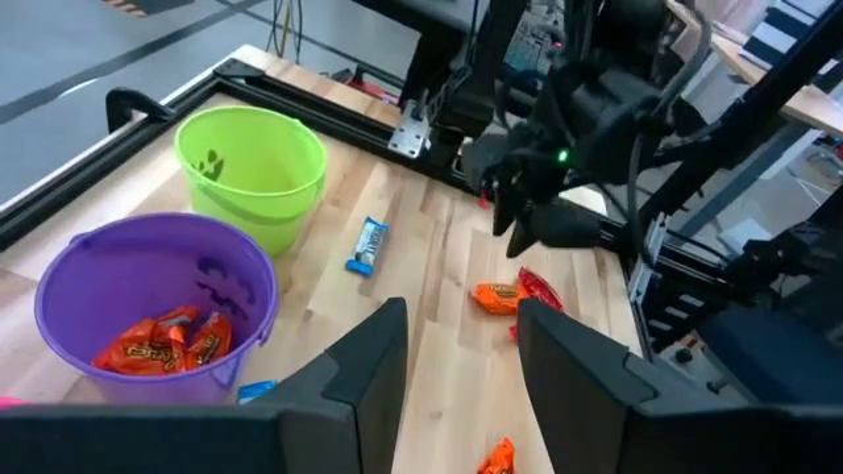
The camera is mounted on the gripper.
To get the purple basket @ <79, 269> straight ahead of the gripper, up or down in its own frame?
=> down
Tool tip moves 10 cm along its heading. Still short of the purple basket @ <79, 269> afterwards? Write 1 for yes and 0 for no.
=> 1
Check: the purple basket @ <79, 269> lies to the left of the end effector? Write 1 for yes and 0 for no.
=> 1
